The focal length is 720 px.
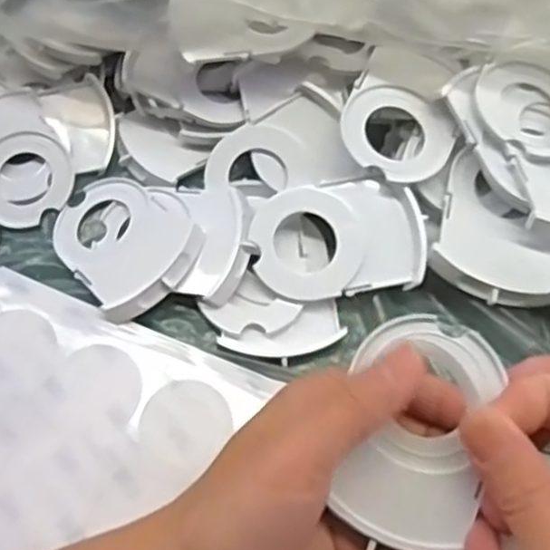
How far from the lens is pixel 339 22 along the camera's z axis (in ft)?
1.172

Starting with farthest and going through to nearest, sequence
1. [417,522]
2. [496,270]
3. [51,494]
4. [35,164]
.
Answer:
[35,164], [496,270], [51,494], [417,522]

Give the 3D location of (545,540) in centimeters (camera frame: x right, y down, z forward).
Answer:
(7.7, 7.4, 23.5)

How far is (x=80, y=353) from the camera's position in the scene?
33.0 cm

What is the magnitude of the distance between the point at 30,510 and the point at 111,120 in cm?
19.6

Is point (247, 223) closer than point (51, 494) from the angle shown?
No

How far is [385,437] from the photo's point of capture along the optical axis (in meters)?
0.275

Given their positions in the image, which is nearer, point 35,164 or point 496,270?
point 496,270

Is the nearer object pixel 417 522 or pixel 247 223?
pixel 417 522

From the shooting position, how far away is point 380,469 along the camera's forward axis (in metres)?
0.274

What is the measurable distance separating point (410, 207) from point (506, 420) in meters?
0.122

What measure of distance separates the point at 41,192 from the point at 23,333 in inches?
3.20

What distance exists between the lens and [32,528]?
0.301 m

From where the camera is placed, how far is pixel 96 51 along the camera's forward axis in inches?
14.86

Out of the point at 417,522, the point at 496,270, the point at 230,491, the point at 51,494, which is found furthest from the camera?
the point at 496,270

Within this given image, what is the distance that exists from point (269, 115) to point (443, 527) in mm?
201

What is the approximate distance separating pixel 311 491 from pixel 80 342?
0.448 ft

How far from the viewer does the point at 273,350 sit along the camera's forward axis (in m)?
0.338

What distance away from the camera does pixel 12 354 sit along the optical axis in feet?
1.085

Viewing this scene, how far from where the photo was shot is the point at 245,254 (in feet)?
1.138

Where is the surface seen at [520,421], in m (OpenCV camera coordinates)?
(0.078, 0.045, 0.253)

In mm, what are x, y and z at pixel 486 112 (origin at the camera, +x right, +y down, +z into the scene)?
(98, -77, 340)

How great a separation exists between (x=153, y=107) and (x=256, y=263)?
0.105 metres
